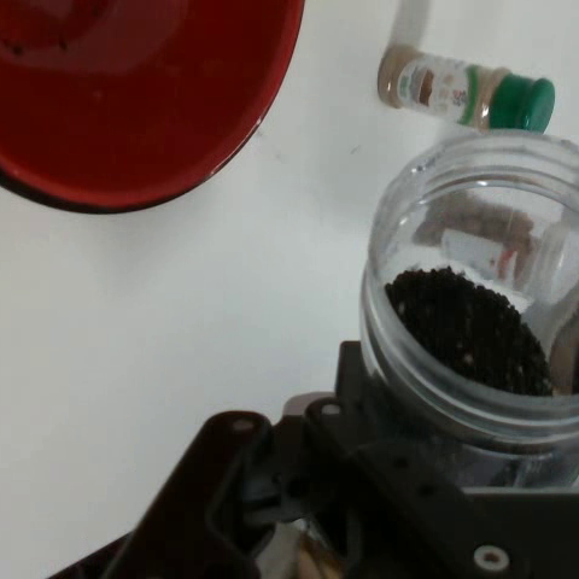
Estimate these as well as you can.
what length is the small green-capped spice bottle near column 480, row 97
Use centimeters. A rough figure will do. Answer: 10 centimeters.
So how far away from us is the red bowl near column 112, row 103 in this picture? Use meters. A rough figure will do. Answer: 0.28 meters.
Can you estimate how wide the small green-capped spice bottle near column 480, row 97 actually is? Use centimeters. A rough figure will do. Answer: 3 centimeters.
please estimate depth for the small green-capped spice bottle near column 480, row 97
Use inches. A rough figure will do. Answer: 16 inches.
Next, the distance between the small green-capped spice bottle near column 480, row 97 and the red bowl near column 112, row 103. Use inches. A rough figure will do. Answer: 8 inches.
